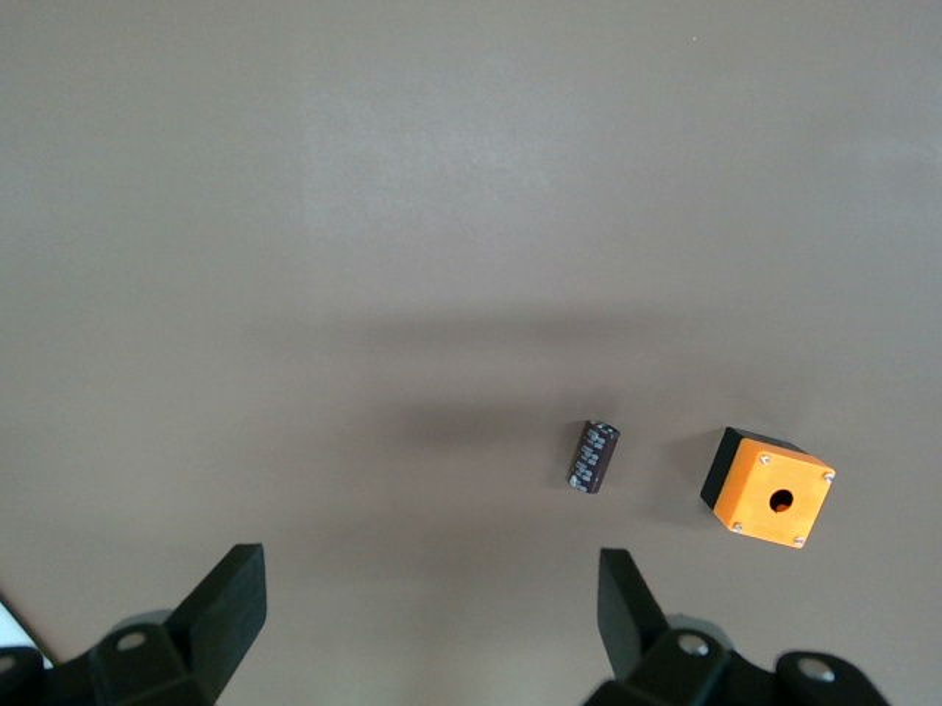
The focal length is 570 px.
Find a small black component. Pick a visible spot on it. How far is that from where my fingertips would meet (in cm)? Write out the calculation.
Where the fingertips would meet: pixel (437, 562), depth ≈ 16.4 cm
Small black component: pixel (592, 456), depth ≈ 52.1 cm
Ahead = object depth - fingertip depth = 52.1 - 16.4 = 35.7 cm
Right of the fingertips ≈ 11.8 cm
Down from the fingertips ≈ 3.3 cm
Total distance = √(ahead² + right² + down²) = √(35.7² + 11.8² + 3.3²) = 37.7 cm
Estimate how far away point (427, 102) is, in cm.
47.2
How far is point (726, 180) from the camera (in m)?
0.490
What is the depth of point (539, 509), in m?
0.556
